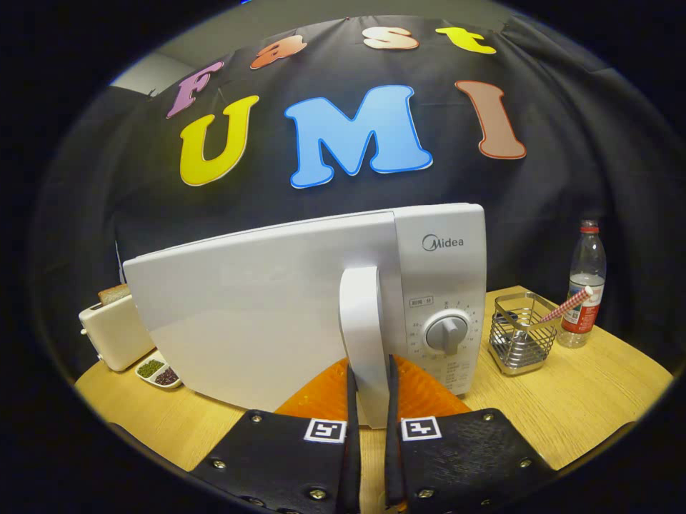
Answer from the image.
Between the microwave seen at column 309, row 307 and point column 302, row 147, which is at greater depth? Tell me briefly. Point column 302, row 147.
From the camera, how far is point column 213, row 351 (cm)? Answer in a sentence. It's 18.1 cm away.
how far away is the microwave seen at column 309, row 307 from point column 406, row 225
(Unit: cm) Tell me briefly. 9.4 cm
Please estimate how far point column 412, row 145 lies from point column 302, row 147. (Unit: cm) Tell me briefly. roughly 26.5 cm
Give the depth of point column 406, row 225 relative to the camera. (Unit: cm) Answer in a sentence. The depth is 15.6 cm.
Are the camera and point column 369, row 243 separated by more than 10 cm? Yes
